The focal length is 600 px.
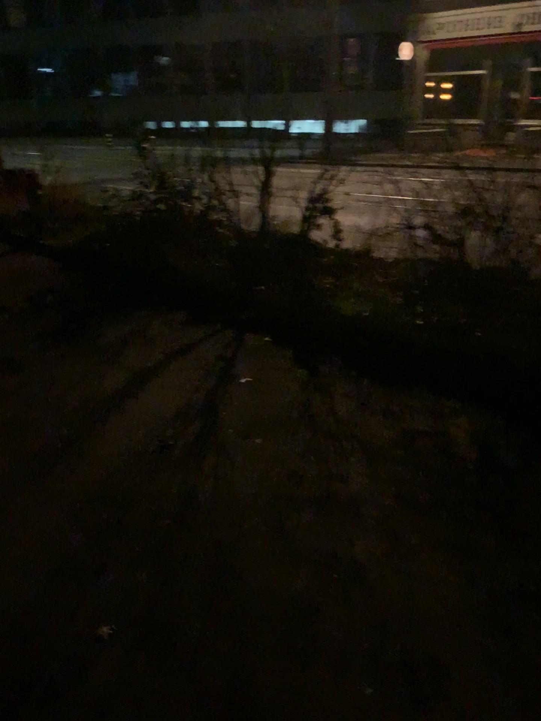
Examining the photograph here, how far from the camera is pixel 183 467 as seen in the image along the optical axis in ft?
8.63

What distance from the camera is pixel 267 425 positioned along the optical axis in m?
2.98

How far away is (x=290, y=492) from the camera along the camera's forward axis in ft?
7.96

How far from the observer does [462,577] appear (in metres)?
1.95

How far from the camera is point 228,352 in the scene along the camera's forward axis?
396 centimetres

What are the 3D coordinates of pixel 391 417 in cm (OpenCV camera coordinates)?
(62, 33, 302)

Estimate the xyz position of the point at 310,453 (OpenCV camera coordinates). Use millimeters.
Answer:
(185, 459, 2711)

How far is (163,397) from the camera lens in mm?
3326

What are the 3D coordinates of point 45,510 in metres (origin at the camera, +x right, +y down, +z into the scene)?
(-0.89, 0.62, 2.37)

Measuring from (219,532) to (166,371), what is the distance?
1633mm

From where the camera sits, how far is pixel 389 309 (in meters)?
3.85

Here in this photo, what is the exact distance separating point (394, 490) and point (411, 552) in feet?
1.24

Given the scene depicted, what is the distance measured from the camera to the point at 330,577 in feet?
6.45

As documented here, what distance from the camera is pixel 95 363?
3848 mm
